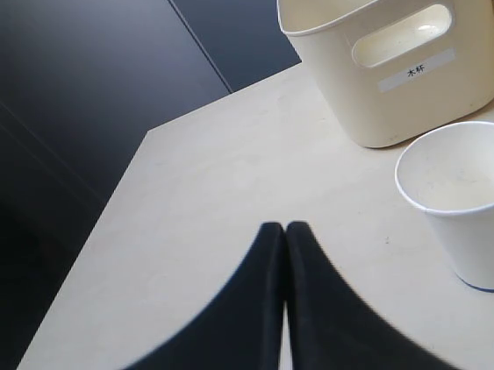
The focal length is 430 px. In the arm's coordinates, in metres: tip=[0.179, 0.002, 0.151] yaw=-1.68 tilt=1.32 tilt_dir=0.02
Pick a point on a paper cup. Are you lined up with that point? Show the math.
Paper cup: at (474, 199)
Where the gripper would land if it went straight down: below the picture
Error right in the picture ≈ 0.070 m
Error up in the picture ≈ 0.140 m
Picture right, in the arm's axes = (cos(yaw), sin(yaw)) = (cos(-1.68), sin(-1.68)) = (-0.109, -0.994)
Picture up, in the arm's axes = (-sin(yaw), cos(yaw)) = (0.994, -0.109)
Move = error right * picture right + error up * picture up = 0.070 * (-0.109, -0.994) + 0.140 * (0.994, -0.109) = (0.132, -0.085) m
Target = tip + move = (0.179, 0.002) + (0.132, -0.085) = (0.311, -0.083) m
Distance to move = sqrt(0.132^2 + (-0.085)^2) = 0.157 m
Lined up (within 0.02 m)? 0.157 >= 0.02, so no
